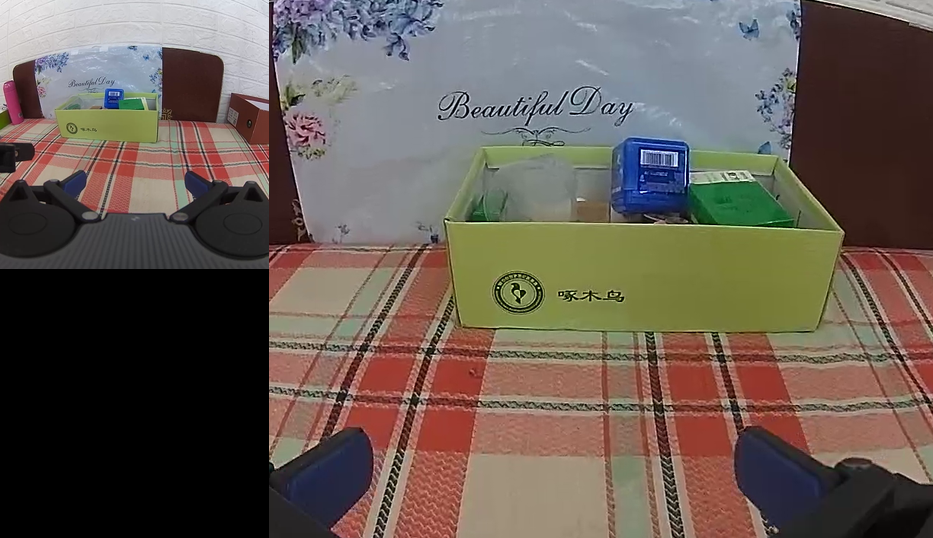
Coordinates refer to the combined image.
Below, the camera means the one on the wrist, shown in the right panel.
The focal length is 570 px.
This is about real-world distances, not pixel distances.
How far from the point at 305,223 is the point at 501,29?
283 millimetres

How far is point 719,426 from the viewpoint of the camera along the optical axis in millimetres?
338

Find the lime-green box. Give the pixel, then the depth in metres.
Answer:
(641, 276), 0.393 metres

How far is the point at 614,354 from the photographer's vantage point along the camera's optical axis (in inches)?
15.57

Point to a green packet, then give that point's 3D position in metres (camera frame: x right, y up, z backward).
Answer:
(740, 204), at (0.103, 0.048, -0.409)

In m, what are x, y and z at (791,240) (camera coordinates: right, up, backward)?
(0.133, 0.020, -0.380)

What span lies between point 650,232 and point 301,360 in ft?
0.870

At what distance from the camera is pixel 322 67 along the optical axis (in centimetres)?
45.4

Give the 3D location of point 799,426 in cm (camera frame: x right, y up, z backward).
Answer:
(12.9, -10.0, -33.8)

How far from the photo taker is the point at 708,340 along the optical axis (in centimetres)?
41.3

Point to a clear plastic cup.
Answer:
(534, 190)

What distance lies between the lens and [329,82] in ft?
1.513

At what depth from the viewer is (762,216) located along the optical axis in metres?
0.398

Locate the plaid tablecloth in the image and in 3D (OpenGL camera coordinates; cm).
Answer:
[560,387], at (-2.5, -7.7, -36.4)

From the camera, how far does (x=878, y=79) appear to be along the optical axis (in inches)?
19.38

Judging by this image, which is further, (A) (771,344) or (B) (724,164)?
(B) (724,164)

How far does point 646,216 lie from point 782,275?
117 mm

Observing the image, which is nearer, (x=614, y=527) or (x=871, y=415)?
(x=614, y=527)

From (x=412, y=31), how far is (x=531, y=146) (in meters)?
0.152

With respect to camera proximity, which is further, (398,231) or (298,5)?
(398,231)

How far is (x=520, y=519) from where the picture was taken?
0.273 metres

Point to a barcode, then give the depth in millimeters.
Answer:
(659, 157), 443 millimeters
